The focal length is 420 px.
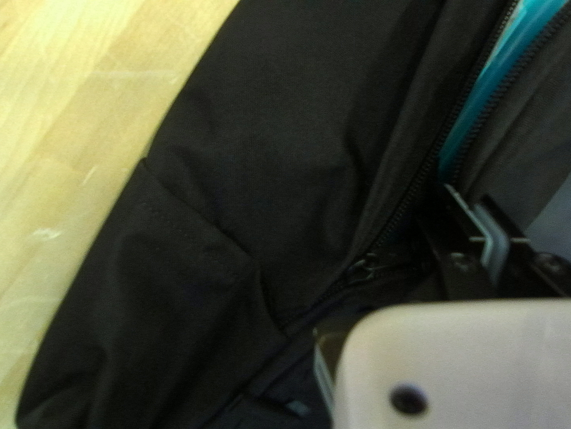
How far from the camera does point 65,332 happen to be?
21.7 cm

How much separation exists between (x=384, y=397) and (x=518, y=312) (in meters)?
0.038

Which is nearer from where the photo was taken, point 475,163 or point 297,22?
point 475,163

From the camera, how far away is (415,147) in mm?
146

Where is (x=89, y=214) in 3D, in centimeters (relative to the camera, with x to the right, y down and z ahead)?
(-9.7, 0.0, 20.7)

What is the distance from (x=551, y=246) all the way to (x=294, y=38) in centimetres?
69.3

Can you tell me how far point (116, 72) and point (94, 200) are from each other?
0.207 ft

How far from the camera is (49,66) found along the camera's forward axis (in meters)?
0.163

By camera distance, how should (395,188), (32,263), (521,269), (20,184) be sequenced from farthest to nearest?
(32,263) → (20,184) → (395,188) → (521,269)

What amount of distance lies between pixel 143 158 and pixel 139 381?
4.51 inches

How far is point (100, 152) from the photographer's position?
19.4cm

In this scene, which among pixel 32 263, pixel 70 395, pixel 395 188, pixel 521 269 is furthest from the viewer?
pixel 70 395

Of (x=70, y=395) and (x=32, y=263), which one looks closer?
(x=32, y=263)

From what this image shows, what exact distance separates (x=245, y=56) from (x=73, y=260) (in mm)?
134

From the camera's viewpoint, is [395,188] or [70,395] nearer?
[395,188]

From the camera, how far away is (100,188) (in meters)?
0.204

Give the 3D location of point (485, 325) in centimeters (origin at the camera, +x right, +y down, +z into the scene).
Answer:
(4.0, 2.2, 8.3)

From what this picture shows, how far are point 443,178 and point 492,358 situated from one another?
3.40 inches

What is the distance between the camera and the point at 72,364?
219 mm

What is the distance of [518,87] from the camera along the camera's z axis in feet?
0.436

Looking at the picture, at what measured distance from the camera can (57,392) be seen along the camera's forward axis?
0.224 metres

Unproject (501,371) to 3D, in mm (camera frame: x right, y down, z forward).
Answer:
(37, 27, 72)

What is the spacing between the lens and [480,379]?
0.232 feet
